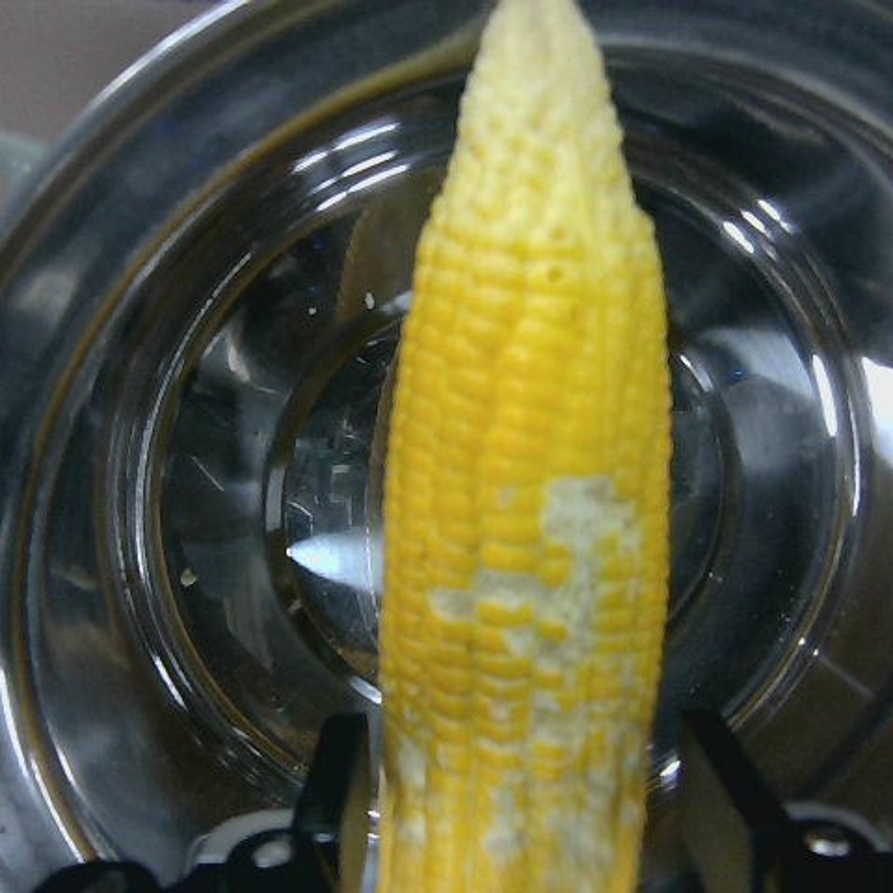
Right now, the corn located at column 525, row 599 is 0.042 meters from the gripper tips.
